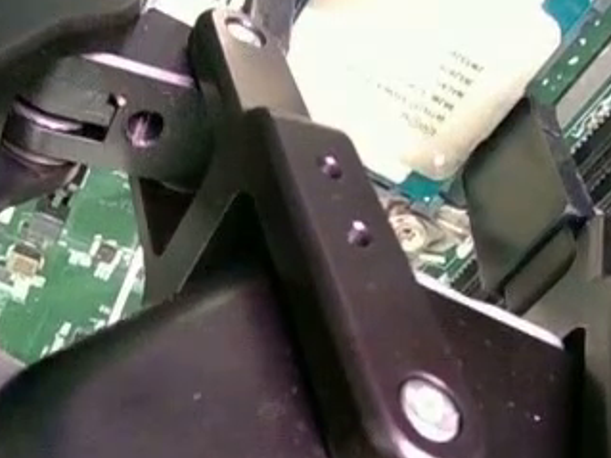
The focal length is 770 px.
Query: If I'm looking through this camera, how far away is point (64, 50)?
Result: It's roughly 9.0 cm from the lens.
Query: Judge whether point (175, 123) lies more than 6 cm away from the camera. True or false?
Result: True.
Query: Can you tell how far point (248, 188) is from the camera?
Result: 8.5 cm or so.
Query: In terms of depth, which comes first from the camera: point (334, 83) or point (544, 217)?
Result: It looks like point (544, 217) is nearer.
